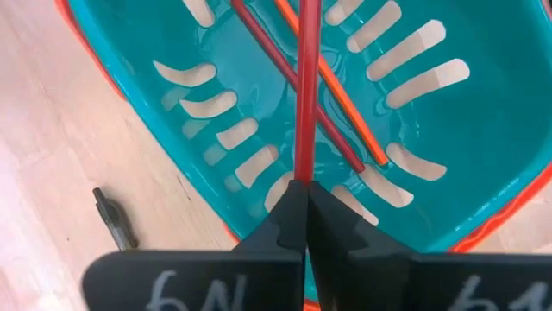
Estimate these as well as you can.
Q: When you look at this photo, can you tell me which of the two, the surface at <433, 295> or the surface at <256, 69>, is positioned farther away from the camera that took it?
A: I think the surface at <256, 69>.
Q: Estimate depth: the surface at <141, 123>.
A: Maybe 219 mm.
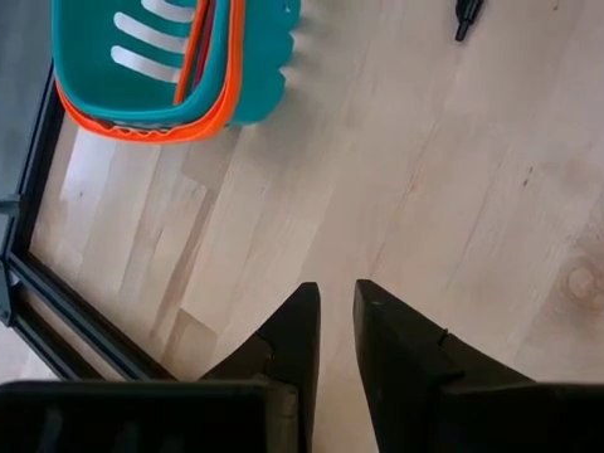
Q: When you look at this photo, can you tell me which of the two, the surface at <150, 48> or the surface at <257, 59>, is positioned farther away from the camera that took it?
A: I think the surface at <150, 48>.
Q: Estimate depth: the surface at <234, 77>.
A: Maybe 217 mm.
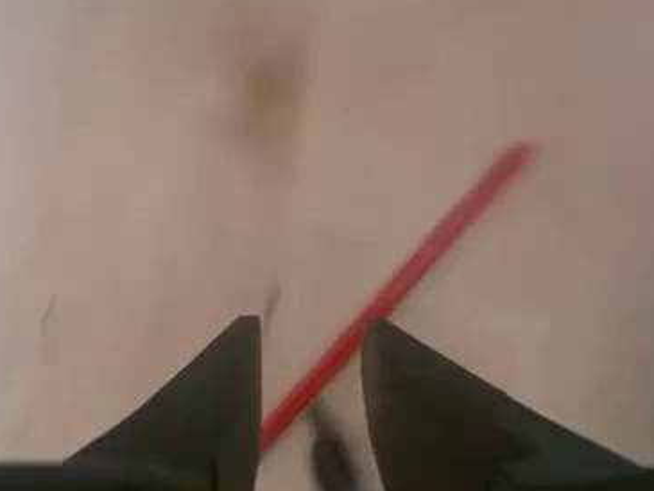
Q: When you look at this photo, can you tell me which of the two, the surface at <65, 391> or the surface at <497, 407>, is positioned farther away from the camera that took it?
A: I think the surface at <65, 391>.
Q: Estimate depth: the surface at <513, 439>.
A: Maybe 65 mm.
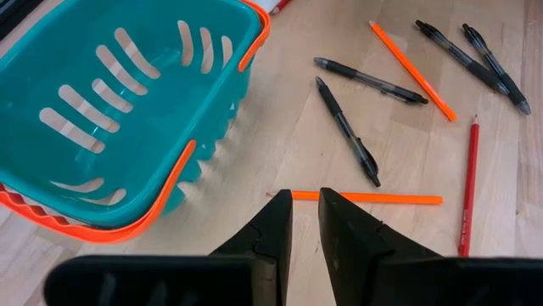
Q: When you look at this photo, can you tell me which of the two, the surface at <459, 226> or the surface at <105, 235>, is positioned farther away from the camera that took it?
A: I think the surface at <459, 226>.
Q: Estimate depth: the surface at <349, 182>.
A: Maybe 278 mm.
